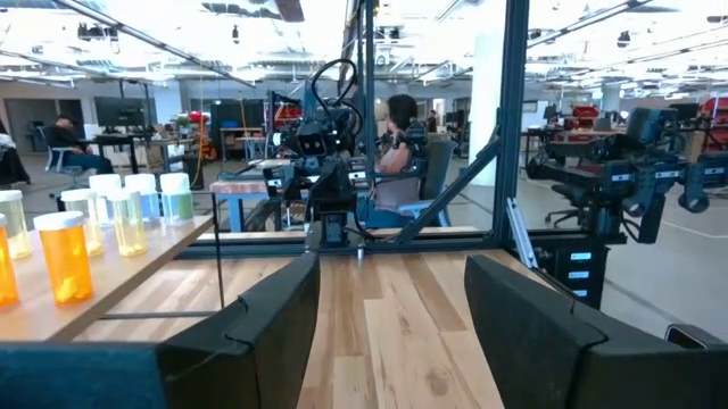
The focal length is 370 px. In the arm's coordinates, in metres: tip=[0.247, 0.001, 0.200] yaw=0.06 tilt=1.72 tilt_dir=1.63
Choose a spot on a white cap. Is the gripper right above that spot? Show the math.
White cap: at (59, 220)
Going straight down, the gripper lands: below the image
Gap right in the image ≈ -0.217 m
Gap up in the image ≈ 0.135 m
Image right, in the arm's axes = (cos(yaw), sin(yaw)) = (cos(0.06), sin(0.06)) = (0.998, 0.060)
Image up, in the arm's axes = (-sin(yaw), cos(yaw)) = (-0.060, 0.998)
Move = gap right * image right + gap up * image up = -0.217 * (0.998, 0.060) + 0.135 * (-0.060, 0.998) = (-0.225, 0.122) m
New position = tip + move = (0.247, 0.001) + (-0.225, 0.122) = (0.022, 0.123) m
Length of the move = sqrt((-0.225)^2 + 0.122^2) = 0.256 m
Lined up (within 0.02 m)? 0.256 >= 0.02, so no
